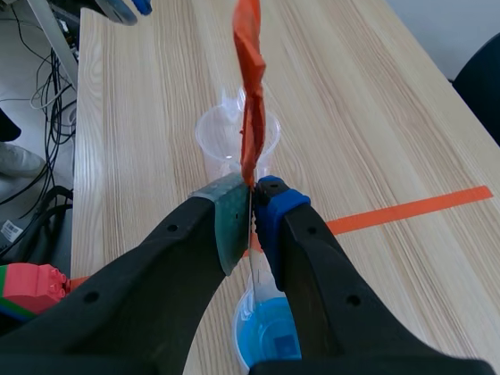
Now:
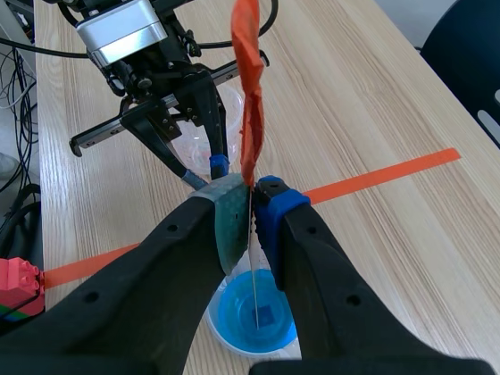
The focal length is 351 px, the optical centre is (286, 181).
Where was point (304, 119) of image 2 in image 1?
[336, 145]
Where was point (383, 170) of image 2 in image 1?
[413, 204]
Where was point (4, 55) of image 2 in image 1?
[43, 59]
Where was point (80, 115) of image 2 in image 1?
[117, 125]
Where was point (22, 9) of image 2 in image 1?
[65, 16]
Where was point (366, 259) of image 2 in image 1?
[392, 294]
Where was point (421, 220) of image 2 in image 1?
[451, 259]
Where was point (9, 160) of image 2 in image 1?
[35, 158]
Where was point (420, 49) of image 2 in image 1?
[453, 82]
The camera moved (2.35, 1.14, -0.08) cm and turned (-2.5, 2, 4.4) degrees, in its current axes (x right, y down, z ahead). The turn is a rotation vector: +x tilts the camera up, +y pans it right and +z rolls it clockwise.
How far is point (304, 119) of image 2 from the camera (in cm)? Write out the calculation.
Same point in image 1: (336, 145)
Lens distortion: small
Corrected for the turn = (336, 145) rotated by (2.5, -2, -4.4) degrees = (320, 126)
Disparity in x = 320 - 304 = 16 px
Pixels from centre = 320 - 286 = 34 px
Depth = (focal length × move right - pixels from centre × move ahead) / disparity = (351 × 2.35 - 34 × (-0.08)) / 16 = (824.85 - (-2.72)) / 16 = 827.57 / 16 = 51.7 cm
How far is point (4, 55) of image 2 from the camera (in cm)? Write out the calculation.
Same point in image 1: (43, 59)
Lens distortion: small
Corrected for the turn = (43, 59) rotated by (2.5, -2, -4.4) degrees = (11, 59)
Disparity in x = 11 - 4 = 7 px, too small to triangulate
Depth ≈ 125.8 cm
